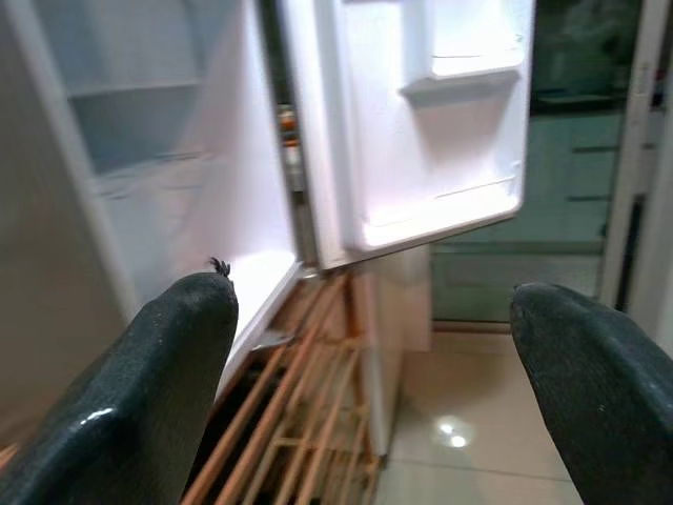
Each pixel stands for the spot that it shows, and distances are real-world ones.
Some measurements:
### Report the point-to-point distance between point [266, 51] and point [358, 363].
Best guess: 62.3 cm.

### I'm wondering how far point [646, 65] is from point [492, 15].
~59.9 cm

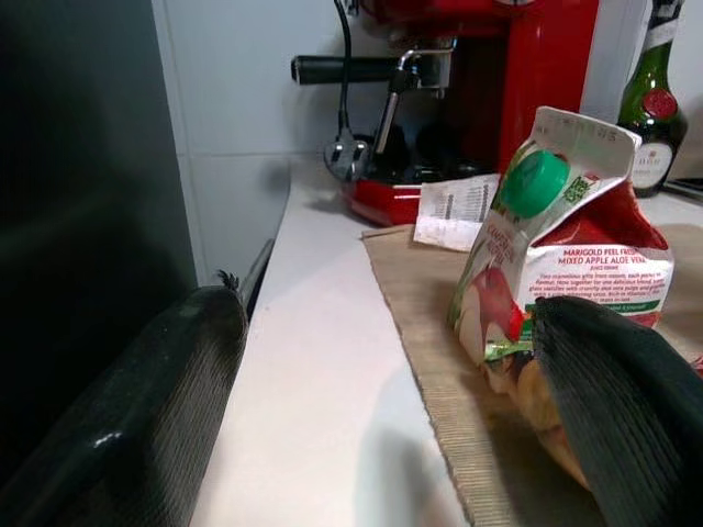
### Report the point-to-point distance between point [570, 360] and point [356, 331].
Best guess: 17.5 cm.

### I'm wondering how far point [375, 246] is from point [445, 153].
~18.0 cm

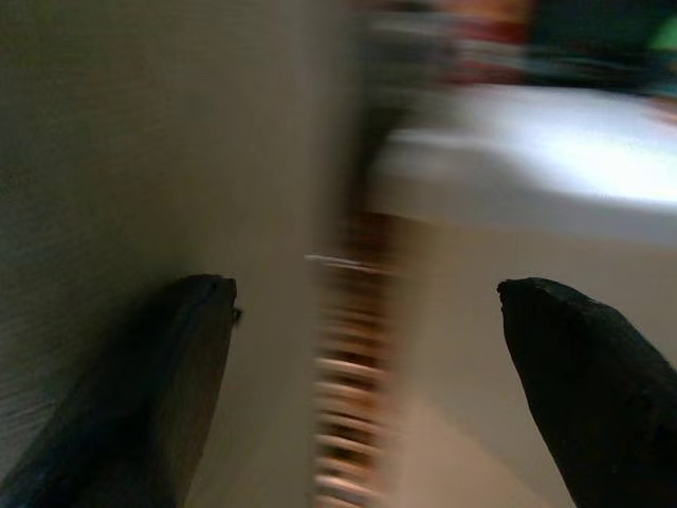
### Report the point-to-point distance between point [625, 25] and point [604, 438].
Best guess: 108.1 cm.

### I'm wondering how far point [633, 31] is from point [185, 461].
~111.8 cm

